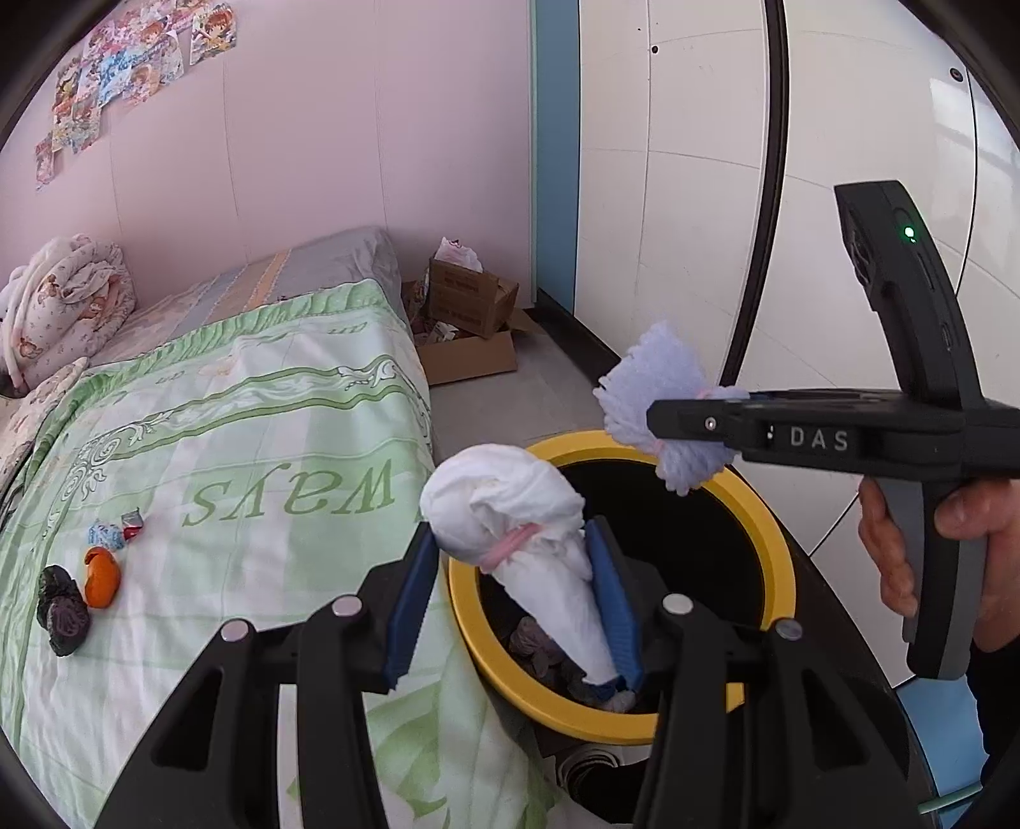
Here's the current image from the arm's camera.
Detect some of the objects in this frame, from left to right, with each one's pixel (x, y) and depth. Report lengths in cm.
- cardboard box: [470, 356], 141.6 cm
- cardboard box: [480, 304], 133.5 cm
- black yellow-rimmed bucket: [718, 544], 33.3 cm

